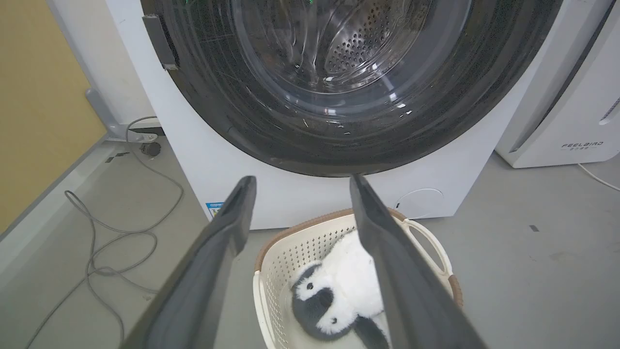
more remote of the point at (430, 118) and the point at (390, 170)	point at (390, 170)
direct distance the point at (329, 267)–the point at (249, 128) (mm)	288
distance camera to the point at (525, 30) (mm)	278
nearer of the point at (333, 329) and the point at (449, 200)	point at (333, 329)
